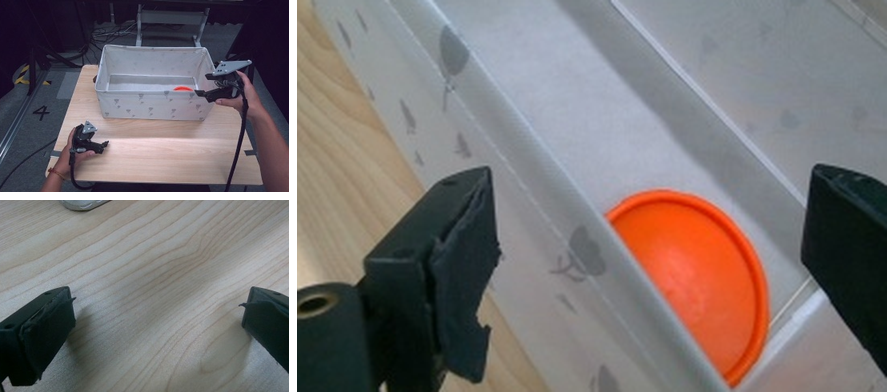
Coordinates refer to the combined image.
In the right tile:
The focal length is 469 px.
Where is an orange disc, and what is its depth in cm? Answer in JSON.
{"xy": [700, 276], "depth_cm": 35.8}
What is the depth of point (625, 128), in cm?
42.3
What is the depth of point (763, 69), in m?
0.409
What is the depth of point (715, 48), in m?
0.437
